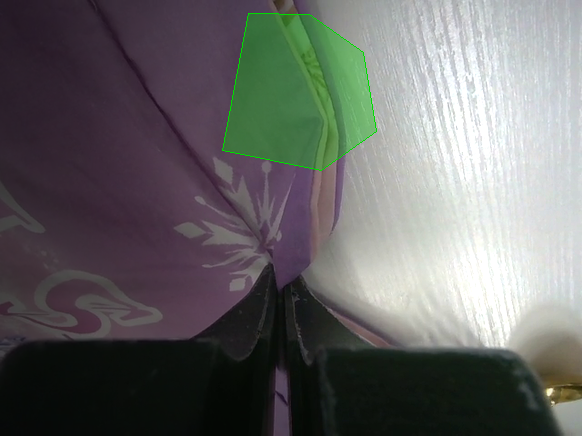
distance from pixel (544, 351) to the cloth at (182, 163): 18.4 centimetres
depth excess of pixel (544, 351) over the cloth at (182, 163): 4.0 centimetres
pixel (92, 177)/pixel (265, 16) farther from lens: pixel (92, 177)
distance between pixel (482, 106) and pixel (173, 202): 11.0 centimetres
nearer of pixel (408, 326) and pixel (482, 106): pixel (482, 106)
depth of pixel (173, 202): 13.5 centimetres
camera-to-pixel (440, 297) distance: 15.4 centimetres
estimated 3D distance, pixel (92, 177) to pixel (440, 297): 14.9 centimetres
